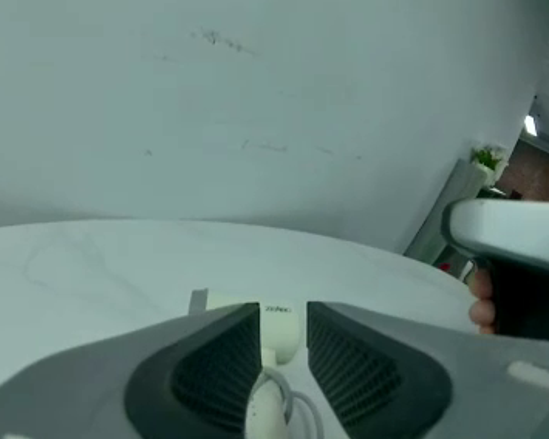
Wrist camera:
What's the depth to point [254, 51] (cm)?
Answer: From where the picture was taken, point [254, 51] is about 28.9 cm away.
Estimate the distance from the camera to point [238, 178]. [cm]
Answer: The depth of point [238, 178] is 40.9 cm.
What depth does the camera see point [109, 47] at (cm)?
Answer: Measured from the camera, point [109, 47] is 20.9 cm away.
From this vantage point, how far off is point [112, 99] (cm)?
Answer: Along the camera's viewing axis, point [112, 99] is 24.9 cm out.
Depth reading at point [283, 254] (cm)?
Answer: From where the picture was taken, point [283, 254] is about 43.0 cm away.
Does point [249, 0] lie beyond 50 cm of the camera? (yes/no)
Answer: No.
How long would a straight line from point [112, 99] to point [249, 0] be (cm)?
Answer: The distance separating point [112, 99] and point [249, 0] is roughly 23.6 cm.
Work out how far point [277, 217] is from the camera's viewpoint. [cm]
Answer: Point [277, 217] sits 50.5 cm from the camera.
